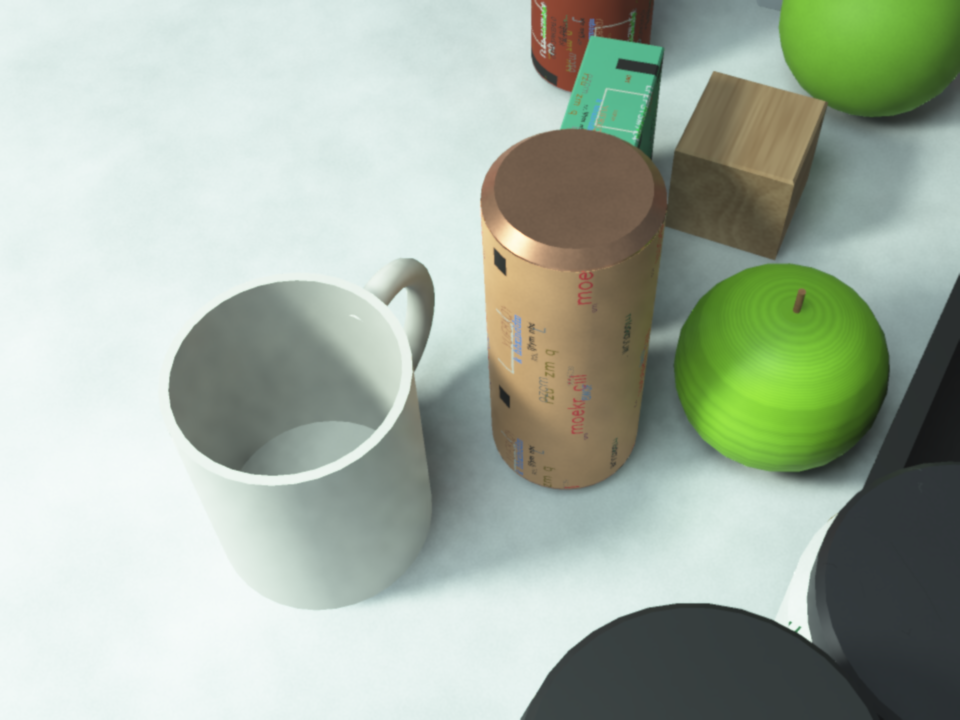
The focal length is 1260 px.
<question>the depth at the can at (569,301) (cm)? Answer in JSON.</question>
<answer>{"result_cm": 35.4}</answer>
<question>will need to grip the can at (569,301), how wide is it
[cm] Answer in JSON.</question>
<answer>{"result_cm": 5.0}</answer>
